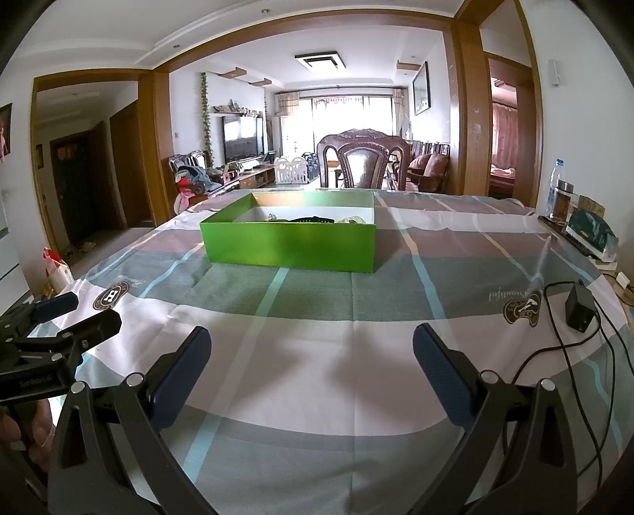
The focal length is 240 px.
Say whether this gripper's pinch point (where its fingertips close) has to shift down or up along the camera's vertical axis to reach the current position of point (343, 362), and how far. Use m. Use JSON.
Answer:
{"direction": "down", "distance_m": 0.060}

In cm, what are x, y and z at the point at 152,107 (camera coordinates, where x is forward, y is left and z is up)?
(226.0, 215.6, 200.6)

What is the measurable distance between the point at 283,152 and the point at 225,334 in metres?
6.239

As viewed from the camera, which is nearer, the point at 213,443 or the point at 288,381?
the point at 213,443

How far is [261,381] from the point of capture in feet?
0.634

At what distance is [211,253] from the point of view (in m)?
0.387

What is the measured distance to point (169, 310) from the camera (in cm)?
28.0

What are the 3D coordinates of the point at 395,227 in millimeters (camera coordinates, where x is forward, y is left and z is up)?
(494, -172, 63)

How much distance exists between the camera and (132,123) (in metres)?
2.485

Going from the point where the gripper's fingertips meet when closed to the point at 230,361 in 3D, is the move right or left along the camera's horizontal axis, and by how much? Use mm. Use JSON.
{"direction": "left", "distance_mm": 82}

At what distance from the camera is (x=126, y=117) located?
2445mm

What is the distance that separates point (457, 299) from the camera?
27.3cm

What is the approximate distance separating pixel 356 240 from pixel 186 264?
0.970 ft

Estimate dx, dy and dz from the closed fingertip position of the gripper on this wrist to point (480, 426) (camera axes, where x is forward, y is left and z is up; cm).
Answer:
(-8.6, -4.5, -1.0)

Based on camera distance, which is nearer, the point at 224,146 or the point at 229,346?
the point at 229,346

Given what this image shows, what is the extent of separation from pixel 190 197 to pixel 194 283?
304.5cm

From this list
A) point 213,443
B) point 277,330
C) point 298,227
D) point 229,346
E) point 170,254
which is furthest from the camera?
point 170,254

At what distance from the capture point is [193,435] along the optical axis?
13.9 centimetres

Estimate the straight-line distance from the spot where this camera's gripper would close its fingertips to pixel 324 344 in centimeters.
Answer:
11.5

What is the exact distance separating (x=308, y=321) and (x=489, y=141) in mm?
2416

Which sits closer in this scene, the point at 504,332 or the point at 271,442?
the point at 271,442

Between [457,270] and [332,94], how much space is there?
6.178 meters

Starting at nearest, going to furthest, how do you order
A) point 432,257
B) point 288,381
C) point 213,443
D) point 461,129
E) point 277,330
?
point 213,443
point 288,381
point 277,330
point 432,257
point 461,129

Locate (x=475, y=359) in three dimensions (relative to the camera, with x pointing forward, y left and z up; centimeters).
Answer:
(18.7, -16.0, -10.1)

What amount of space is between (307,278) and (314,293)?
36 millimetres

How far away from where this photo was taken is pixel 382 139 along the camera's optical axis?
102.2cm

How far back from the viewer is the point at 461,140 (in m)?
1.771
